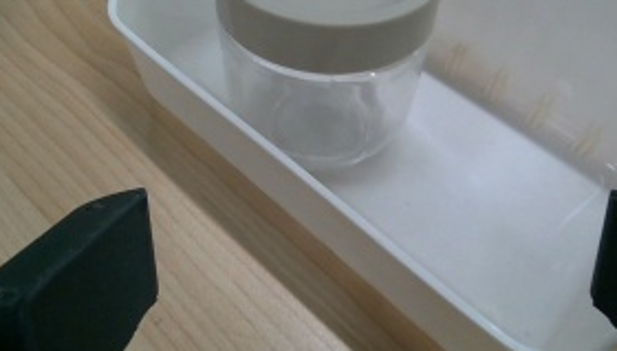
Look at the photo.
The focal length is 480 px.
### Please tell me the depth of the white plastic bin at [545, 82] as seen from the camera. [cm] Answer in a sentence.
The white plastic bin at [545, 82] is at a depth of 22.1 centimeters.

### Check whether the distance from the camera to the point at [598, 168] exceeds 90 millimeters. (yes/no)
Yes.

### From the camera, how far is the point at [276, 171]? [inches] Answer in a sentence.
Along the camera's viewing axis, the point at [276, 171] is 6.6 inches out.

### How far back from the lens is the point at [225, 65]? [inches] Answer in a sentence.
The point at [225, 65] lies at roughly 7.3 inches from the camera.

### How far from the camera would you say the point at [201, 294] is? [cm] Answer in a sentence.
In camera coordinates, the point at [201, 294] has a depth of 18.5 centimeters.

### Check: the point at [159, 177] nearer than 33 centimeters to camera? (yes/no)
Yes.

